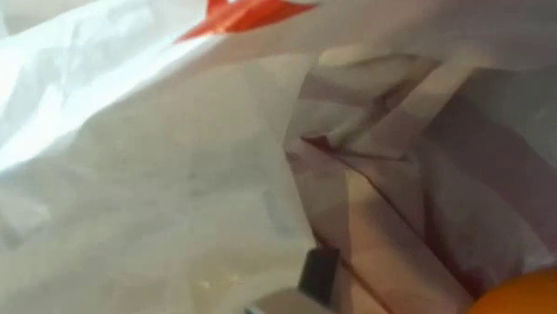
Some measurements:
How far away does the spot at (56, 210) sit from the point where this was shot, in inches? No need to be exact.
Around 7in.

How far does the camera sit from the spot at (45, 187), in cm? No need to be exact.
Around 16cm.

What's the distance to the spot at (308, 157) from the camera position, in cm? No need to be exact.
Around 20cm.

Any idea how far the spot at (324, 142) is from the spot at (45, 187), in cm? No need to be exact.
Around 8cm.

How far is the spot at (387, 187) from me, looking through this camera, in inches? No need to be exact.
Around 8in.

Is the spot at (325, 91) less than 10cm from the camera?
No.

